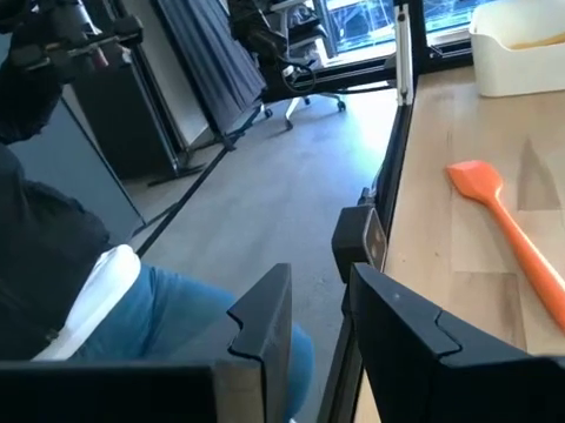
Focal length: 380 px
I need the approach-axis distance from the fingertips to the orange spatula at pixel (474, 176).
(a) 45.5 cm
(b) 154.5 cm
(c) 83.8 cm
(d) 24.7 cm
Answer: d
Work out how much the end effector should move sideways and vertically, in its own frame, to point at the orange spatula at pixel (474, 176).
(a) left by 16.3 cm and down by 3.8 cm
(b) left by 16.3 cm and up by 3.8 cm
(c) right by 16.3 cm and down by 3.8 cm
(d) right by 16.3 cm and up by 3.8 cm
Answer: c
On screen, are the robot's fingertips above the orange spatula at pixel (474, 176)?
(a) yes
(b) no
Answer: b
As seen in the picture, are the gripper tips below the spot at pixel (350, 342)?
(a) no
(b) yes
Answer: a
